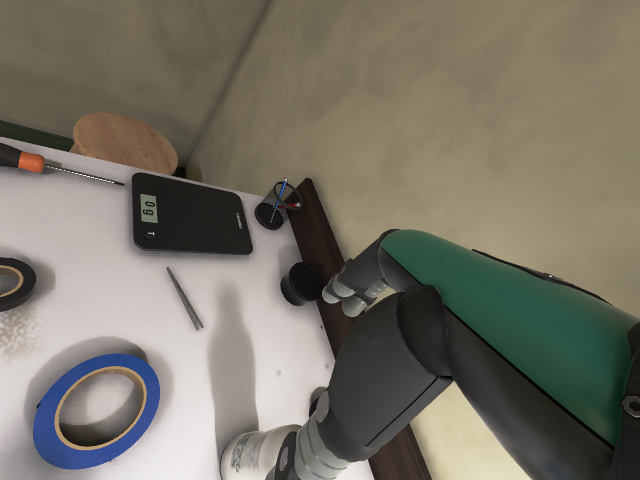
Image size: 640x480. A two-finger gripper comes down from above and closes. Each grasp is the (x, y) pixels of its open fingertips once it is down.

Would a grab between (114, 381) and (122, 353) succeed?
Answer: Yes

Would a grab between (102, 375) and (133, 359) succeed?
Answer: No

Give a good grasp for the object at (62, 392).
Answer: [[58, 369], [86, 393]]

